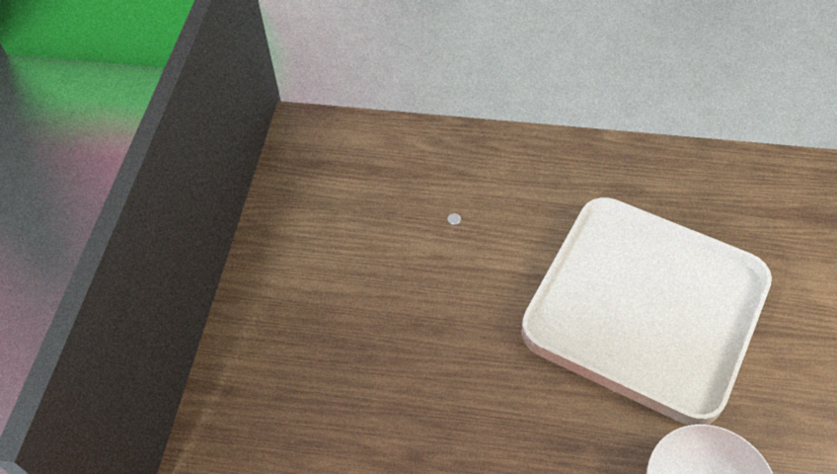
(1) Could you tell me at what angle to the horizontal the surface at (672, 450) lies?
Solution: 46 deg
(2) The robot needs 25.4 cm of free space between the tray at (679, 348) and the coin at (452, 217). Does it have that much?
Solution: No
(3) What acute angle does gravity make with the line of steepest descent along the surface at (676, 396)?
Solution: 90 deg
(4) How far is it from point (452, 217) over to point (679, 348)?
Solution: 34.2 cm
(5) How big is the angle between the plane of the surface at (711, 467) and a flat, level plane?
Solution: 29 deg
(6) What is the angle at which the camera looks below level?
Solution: 55 deg
